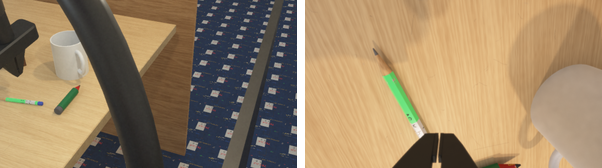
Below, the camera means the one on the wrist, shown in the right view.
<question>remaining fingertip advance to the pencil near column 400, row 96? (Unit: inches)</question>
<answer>1.9</answer>
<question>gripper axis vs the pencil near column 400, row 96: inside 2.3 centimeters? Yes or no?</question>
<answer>No</answer>
